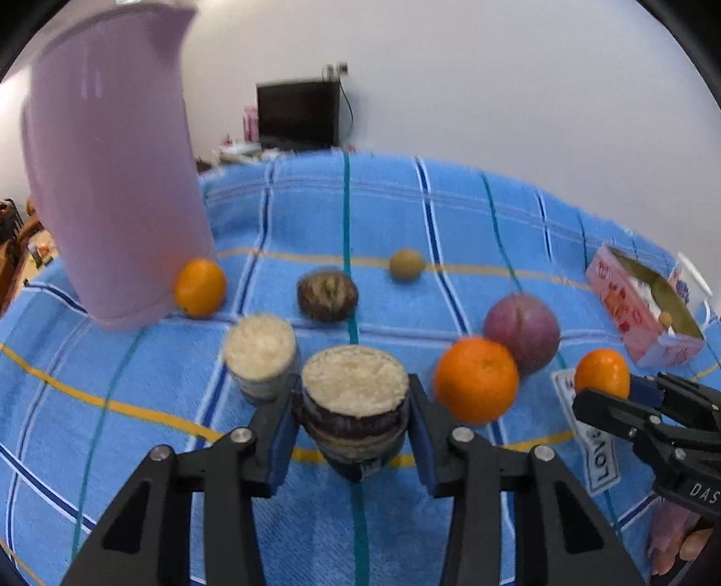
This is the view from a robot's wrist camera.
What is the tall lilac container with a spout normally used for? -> It is normally used for holding and pouring drinks.
How far back from the lens is the blue plaid cloth at (452, 217) (mm)? -> around 260 millimeters
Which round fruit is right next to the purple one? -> An orange one
how far behind the spot at pixel (475, 312), depth-wise, is the spot at pixel (377, 252) (mm)? -> around 38 millimeters
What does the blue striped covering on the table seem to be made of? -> It seems to be made of woven fabric.
distance from the blue plaid cloth at (452, 217) to the spot at pixel (570, 298) (mm)? -> around 147 millimeters
